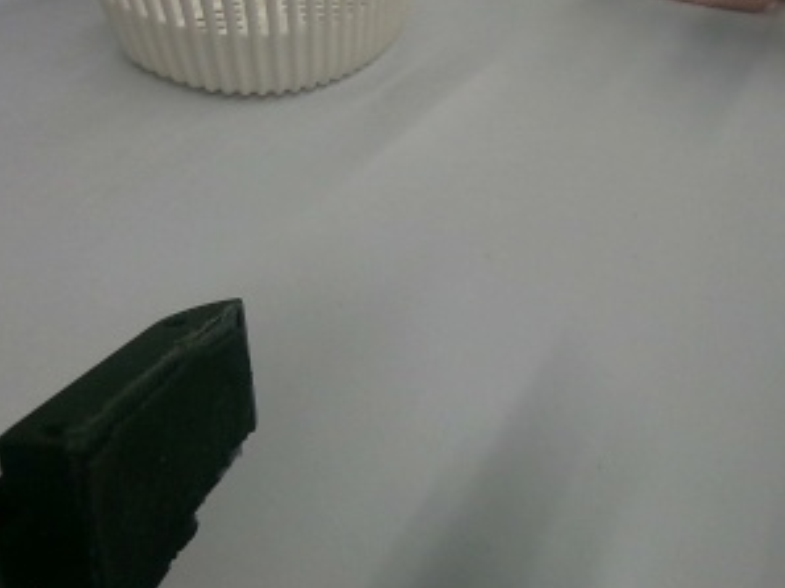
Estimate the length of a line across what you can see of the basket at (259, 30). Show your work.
Physical size ≈ 12.5 cm
Opposite edges: (114, 30), (399, 30)
Size in the image = 399 − 114 = 285 px
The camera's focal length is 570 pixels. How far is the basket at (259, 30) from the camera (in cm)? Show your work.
Distance from the camera = focal length × physical size / size in the image = 570 × 12.5 / 285 = 25.0 cm
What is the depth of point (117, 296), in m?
0.18
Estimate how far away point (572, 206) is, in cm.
24.7
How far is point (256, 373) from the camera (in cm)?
17.6
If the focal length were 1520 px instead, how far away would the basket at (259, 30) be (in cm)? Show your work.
Distance from the camera = focal length × physical size / size in the image = 1520 × 12.5 / 285 = 66.7 cm
